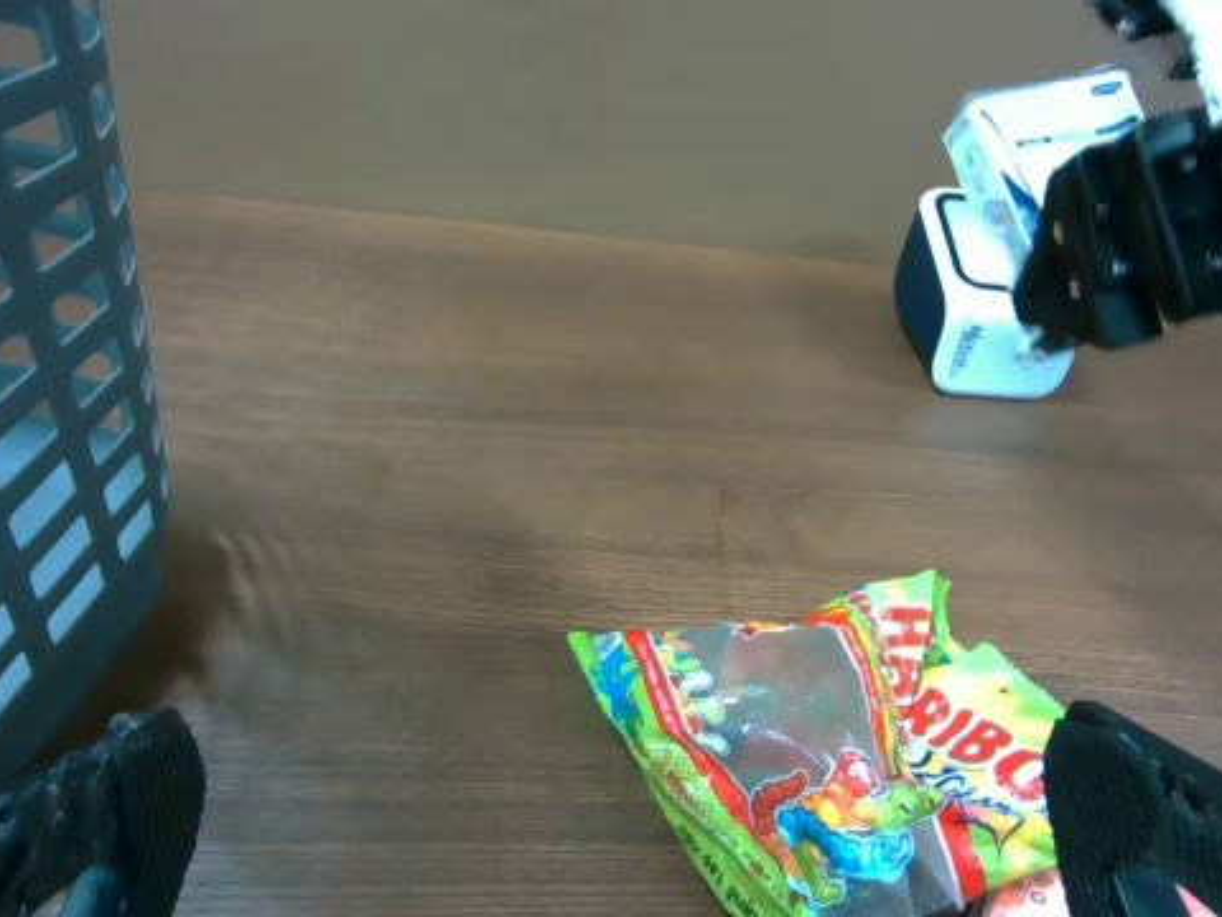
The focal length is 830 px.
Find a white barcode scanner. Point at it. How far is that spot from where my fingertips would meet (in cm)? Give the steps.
Where the fingertips would meet: pixel (621, 753), depth: about 9.5 cm
White barcode scanner: pixel (968, 334), depth: about 48.6 cm
Ahead = object depth - fingertip depth = 48.6 - 9.5 = 39.1 cm
Right of the fingertips: about 20.1 cm
Down from the fingertips: about -10.8 cm
Total distance = sqrt(ahead^2 + right^2 + down^2) = sqrt(39.1^2 + 20.1^2 + (-10.8)^2) = 45.3 cm
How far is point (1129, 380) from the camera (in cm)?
55.2
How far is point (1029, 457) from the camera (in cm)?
47.2
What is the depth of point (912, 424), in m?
0.482
